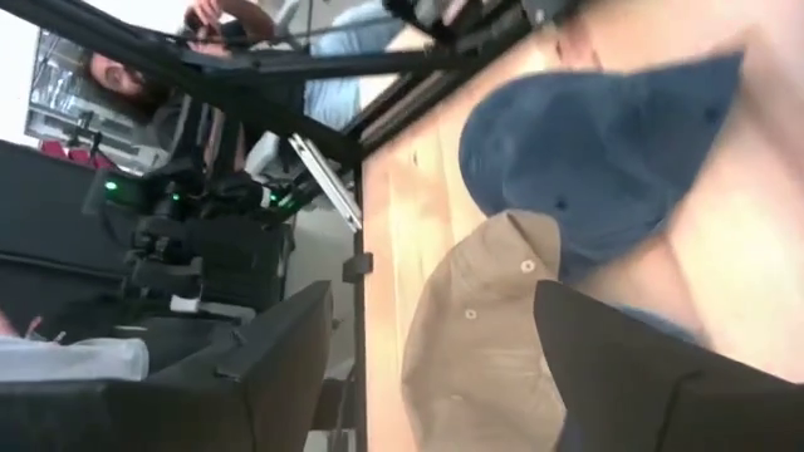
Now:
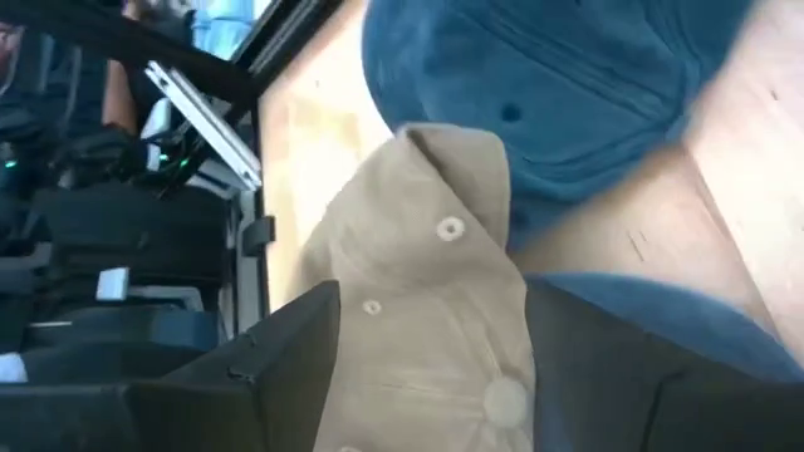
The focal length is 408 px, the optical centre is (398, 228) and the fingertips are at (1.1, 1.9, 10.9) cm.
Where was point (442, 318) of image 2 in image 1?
[518, 322]
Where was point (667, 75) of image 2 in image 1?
[655, 195]
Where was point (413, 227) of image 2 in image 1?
[507, 264]
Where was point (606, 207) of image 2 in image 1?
[617, 267]
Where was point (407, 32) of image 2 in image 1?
[497, 144]
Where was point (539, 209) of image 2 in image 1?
[576, 266]
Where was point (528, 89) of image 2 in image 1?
[573, 192]
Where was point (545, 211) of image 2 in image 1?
[579, 268]
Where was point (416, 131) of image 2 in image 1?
[511, 214]
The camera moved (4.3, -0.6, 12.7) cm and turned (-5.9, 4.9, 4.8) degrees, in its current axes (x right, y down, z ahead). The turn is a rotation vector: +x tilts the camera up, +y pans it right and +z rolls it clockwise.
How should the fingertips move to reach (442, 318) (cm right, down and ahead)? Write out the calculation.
Same point in image 1: (518, 322)
Lens distortion: small
Corrected for the turn = (518, 322) rotated by (5.9, -4.9, -4.8) degrees = (485, 269)
Parallax in y = 269 - 318 = -49 px
Pixels from centre = 269 - 228 = 41 px
Depth = (focal length * move down - pixels from centre * move ahead) / parallax = (408 * (-0.6) - 41 * 12.7) / (-49) = (-244.8 - 520.7) / (-49) = -765.5 / (-49) = 15.6 cm
Right of the camera = (x - centre x) * depth / focal length = (442 - 398) * 15.6 / 408 = 1.7 cm
Down from the camera = (y - centre y) * depth / focal length = (318 - 228) * 15.6 / 408 = 3.4 cm
Offset = (right, down, depth) - fingertips = (1.7, 3.4, 15.6) - (1.1, 1.9, 10.9) = (0.6, 1.5, 4.7) cm
Between the fingers? no
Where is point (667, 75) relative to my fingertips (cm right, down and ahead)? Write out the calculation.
Same point in image 1: (655, 195)
Lens distortion: small
Corrected for the turn = (655, 195) rotated by (5.9, -4.9, -4.8) degrees = (607, 135)
Parallax in x = 607 - 667 = -60 px
Pixels from centre = 607 - 398 = 209 px
Depth = (focal length * move right - pixels from centre * move ahead) / parallax = (408 * 4.3 - 209 * 12.7) / (-60) = (1754.4 - 2654.3) / (-60) = -899.9 / (-60) = 15.0 cm
Right of the camera = (x - centre x) * depth / focal length = (667 - 398) * 15.0 / 408 = 9.9 cm
Down from the camera = (y - centre y) * depth / focal length = (75 - 228) * 15.0 / 408 = -5.6 cm
Offset = (right, down, depth) - fingertips = (9.9, -5.6, 15.0) - (1.1, 1.9, 10.9) = (8.8, -7.5, 4.1) cm
Between the fingers? no
